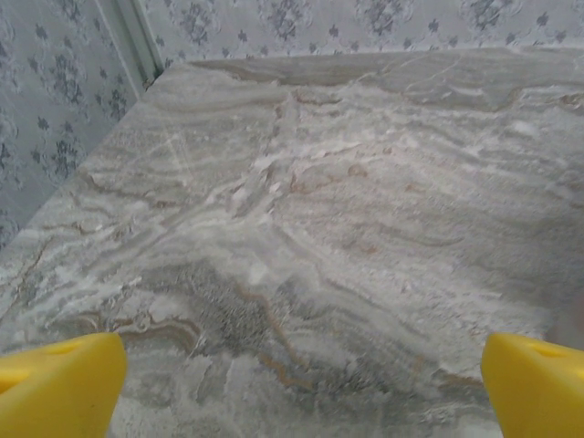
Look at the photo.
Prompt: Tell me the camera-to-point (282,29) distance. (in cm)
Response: around 44.5 centimetres

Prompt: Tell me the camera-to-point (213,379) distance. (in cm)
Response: around 16.4 centimetres

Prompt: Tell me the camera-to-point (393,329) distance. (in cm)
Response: around 17.2 centimetres

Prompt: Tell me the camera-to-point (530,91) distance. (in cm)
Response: around 31.7 centimetres

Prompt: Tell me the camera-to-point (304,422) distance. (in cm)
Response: around 14.8 centimetres

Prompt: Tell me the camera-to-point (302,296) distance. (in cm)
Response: around 19.1 centimetres

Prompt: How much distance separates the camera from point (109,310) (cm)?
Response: around 19.7 centimetres

